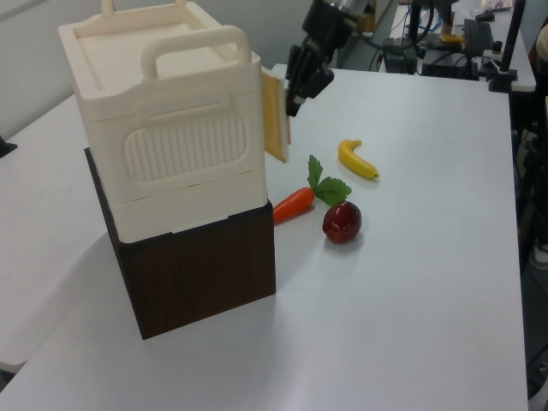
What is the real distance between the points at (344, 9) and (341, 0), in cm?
2.0
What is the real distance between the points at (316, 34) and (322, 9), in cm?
3.5
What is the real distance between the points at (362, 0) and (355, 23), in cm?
3.8
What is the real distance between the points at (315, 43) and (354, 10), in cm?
7.6
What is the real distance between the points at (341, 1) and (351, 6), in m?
0.017
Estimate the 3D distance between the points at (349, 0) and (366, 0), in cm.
2.6
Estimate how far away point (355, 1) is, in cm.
74.4
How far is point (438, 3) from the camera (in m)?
0.677
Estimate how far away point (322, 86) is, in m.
0.794
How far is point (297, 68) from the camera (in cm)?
83.1
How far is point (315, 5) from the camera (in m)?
0.773
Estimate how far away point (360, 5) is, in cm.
75.0
